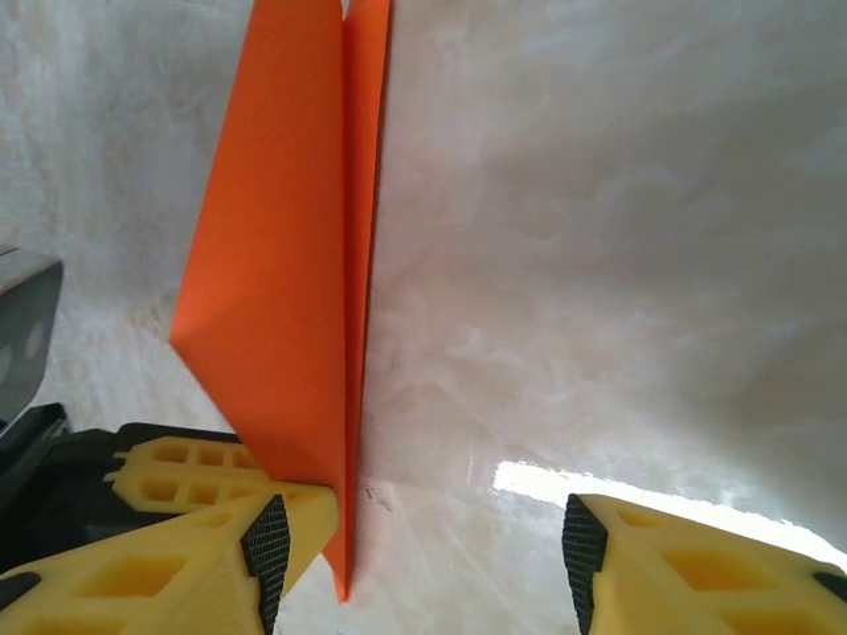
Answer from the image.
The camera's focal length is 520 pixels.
Compared with the fingertips, the orange paper sheet seen at (x=269, y=327) sits off to the side by 4 cm left.
The approach-axis offset between the TCP and the orange paper sheet seen at (x=269, y=327) is 6 cm.
In the tool frame, the up-or-down offset from the tool line to the orange paper sheet seen at (x=269, y=327) is 1 cm up.
